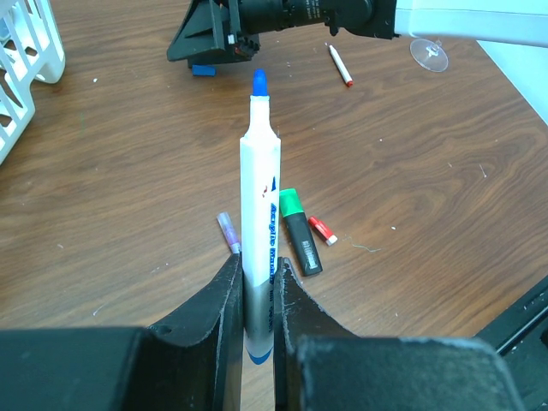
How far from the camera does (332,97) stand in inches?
20.00

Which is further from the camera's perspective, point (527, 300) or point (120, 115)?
point (527, 300)

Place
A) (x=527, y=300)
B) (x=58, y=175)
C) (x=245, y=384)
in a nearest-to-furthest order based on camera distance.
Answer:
(x=245, y=384)
(x=58, y=175)
(x=527, y=300)

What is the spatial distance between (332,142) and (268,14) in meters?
0.182

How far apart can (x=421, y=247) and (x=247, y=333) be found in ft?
1.230

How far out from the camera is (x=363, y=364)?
0.032 meters

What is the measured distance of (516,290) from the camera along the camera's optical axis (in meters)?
0.453

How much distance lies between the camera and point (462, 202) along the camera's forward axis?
49.1 centimetres

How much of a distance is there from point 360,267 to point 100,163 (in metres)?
0.327

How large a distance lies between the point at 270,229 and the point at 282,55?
47.6cm

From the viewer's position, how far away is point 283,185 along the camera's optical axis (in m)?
0.424

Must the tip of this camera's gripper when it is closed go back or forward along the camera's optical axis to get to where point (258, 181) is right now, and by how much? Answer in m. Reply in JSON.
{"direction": "back", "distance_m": 0.047}

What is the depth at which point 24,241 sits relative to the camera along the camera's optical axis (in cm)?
32.4

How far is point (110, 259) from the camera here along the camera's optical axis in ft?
1.109

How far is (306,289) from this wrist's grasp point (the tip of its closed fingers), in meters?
0.242

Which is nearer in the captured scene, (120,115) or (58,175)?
(58,175)

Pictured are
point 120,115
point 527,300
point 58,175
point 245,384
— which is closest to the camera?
point 245,384

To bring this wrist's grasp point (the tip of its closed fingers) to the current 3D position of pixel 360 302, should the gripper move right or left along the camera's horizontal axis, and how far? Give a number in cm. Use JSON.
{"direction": "right", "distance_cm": 10.2}

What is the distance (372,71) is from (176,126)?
0.340 metres

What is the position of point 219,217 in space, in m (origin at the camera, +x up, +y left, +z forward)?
(-0.011, 0.068, 0.378)

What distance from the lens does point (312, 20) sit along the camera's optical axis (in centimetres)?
37.2

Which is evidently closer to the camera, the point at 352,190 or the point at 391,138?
the point at 352,190

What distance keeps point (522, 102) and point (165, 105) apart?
0.652 meters

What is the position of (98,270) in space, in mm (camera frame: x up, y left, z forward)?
(-62, 181, 331)

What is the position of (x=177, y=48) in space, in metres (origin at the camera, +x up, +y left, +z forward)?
(0.193, 0.123, 0.400)

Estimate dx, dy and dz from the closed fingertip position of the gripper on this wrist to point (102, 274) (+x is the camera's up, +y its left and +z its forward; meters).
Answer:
(-0.042, 0.169, 0.182)

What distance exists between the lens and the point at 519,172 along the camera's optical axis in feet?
1.805
